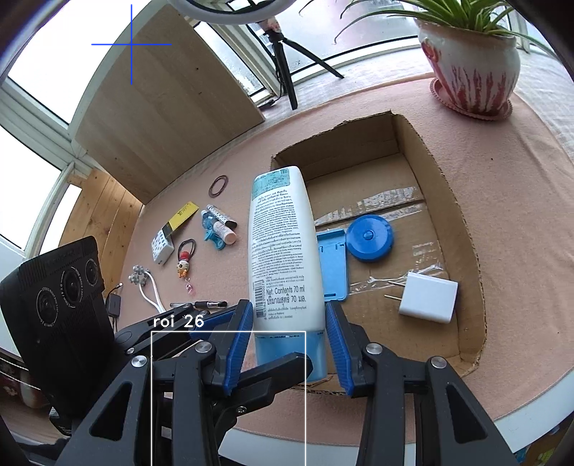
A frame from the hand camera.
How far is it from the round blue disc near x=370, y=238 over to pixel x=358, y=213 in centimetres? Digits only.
4
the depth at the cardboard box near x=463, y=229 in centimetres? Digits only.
12
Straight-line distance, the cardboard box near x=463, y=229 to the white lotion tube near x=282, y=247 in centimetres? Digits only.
13
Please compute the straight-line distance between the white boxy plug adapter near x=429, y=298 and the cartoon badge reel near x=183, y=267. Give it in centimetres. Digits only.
36
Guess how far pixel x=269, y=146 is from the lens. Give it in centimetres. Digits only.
39
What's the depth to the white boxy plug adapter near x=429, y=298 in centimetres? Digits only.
15
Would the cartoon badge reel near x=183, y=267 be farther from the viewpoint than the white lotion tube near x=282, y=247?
Yes
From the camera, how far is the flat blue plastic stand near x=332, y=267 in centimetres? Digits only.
22
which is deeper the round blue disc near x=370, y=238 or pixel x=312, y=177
pixel x=312, y=177
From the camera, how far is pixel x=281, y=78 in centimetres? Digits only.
39
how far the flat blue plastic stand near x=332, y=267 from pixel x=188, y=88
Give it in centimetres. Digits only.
50
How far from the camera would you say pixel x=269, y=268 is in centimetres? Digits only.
12
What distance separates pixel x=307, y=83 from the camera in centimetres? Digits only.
44
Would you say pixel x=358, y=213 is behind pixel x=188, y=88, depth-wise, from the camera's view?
No
